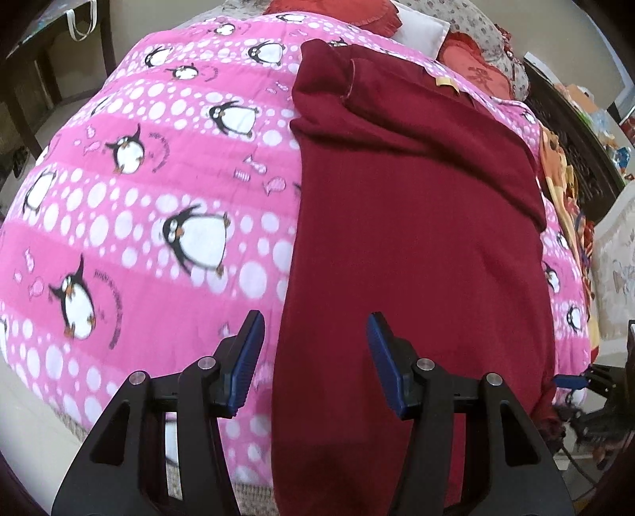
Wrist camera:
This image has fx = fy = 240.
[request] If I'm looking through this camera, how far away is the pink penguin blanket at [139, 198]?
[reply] Roughly 15.1 centimetres from the viewpoint.
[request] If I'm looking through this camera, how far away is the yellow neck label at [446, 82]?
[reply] Roughly 25.0 centimetres from the viewpoint.
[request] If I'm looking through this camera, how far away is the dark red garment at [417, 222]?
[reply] Roughly 19.8 centimetres from the viewpoint.
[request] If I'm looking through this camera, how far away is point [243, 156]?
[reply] Roughly 19.1 centimetres from the viewpoint.
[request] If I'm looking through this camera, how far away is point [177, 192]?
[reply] Roughly 16.3 centimetres from the viewpoint.
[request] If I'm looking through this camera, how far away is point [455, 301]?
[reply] Roughly 17.6 centimetres from the viewpoint.
